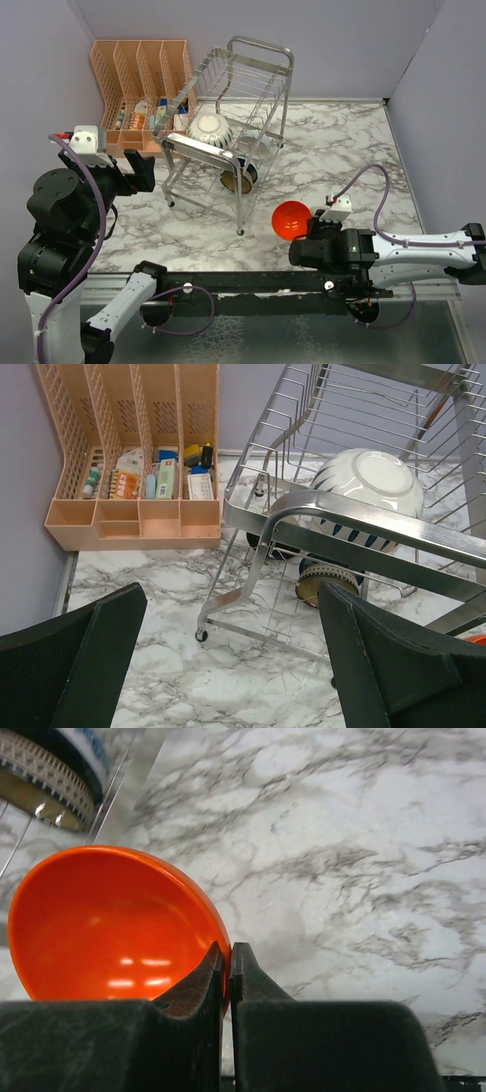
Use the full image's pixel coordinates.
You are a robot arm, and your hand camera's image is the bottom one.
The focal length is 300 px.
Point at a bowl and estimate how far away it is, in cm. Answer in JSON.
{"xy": [115, 925], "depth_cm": 17.4}
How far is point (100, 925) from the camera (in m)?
0.17
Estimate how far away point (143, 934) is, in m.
0.18
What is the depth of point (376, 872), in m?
0.30
